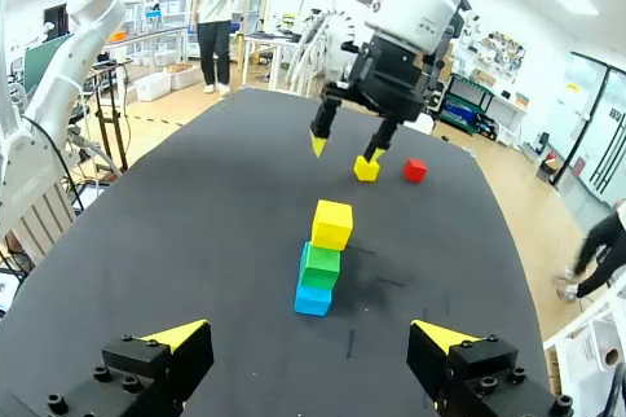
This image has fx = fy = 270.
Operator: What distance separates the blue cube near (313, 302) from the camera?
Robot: 245 mm
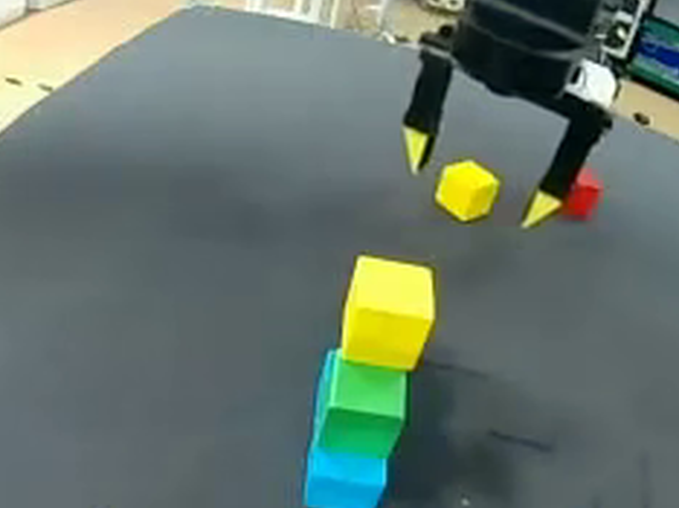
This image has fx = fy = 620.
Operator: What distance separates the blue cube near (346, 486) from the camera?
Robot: 245 mm
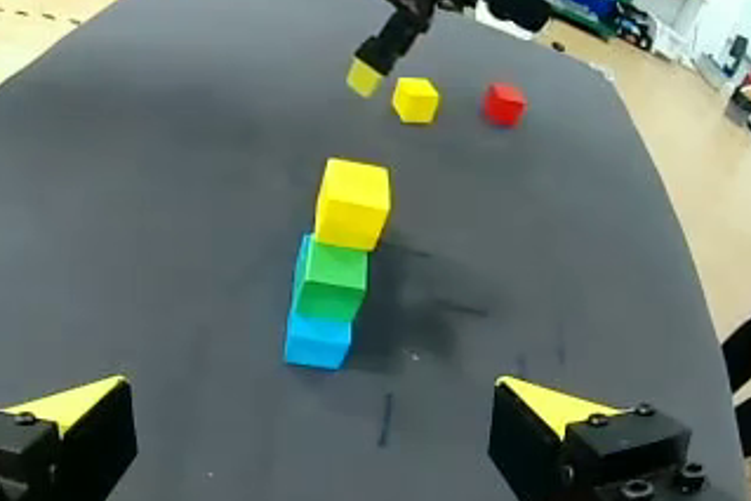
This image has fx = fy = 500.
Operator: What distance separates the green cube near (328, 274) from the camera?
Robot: 233 mm
